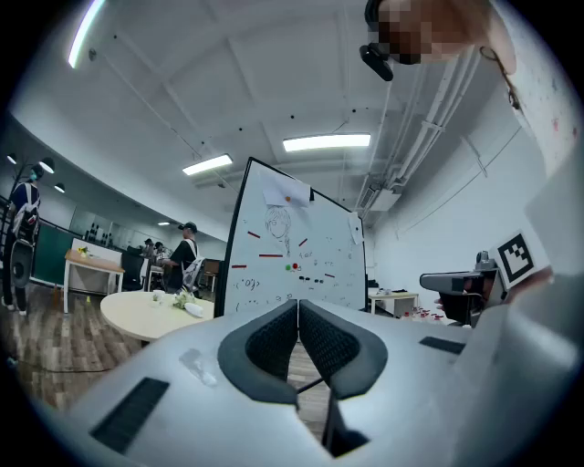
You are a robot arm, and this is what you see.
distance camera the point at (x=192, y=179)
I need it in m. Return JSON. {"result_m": 3.46}
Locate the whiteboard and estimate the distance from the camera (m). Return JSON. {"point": [297, 255], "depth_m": 0.75}
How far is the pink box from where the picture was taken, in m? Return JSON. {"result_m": null}
